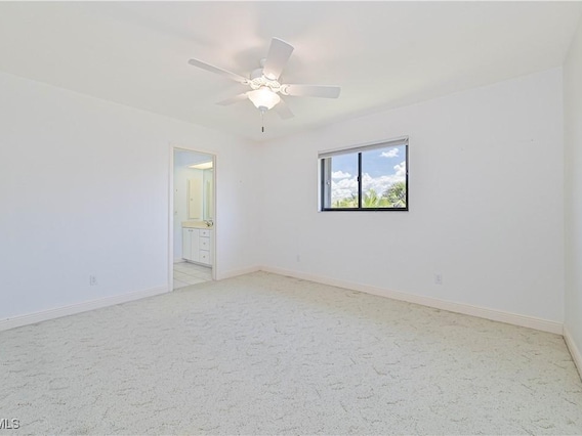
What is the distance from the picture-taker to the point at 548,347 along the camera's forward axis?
2.35 meters

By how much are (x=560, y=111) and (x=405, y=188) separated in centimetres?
148

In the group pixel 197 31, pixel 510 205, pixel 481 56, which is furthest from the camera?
pixel 510 205

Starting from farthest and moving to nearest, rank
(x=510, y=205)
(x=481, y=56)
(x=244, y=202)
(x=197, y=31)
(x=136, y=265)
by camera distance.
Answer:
(x=244, y=202) → (x=136, y=265) → (x=510, y=205) → (x=481, y=56) → (x=197, y=31)

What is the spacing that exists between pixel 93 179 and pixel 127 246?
0.86 metres

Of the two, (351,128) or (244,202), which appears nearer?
(351,128)

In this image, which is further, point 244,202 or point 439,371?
point 244,202

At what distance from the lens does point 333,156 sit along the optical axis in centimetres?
419

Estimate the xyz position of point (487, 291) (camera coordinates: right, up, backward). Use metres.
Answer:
(1.97, -0.74, -2.98)

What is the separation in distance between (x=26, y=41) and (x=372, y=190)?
3.70 m

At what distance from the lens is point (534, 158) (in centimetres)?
273

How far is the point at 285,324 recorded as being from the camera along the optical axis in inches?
107

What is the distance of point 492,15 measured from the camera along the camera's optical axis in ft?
6.20

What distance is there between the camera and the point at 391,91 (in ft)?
9.95

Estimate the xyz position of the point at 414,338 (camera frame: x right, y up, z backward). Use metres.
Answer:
(1.04, -1.02, -2.48)

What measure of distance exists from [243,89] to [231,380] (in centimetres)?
264

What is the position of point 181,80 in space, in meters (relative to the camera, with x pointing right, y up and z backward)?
(-1.04, 1.31, -2.66)

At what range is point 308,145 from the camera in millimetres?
4442

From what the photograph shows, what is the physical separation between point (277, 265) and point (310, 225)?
1009mm

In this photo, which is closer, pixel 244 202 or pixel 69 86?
pixel 69 86

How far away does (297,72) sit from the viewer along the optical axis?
2.50m

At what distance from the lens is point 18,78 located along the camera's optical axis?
253 cm

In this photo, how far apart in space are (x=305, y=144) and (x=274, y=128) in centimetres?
56
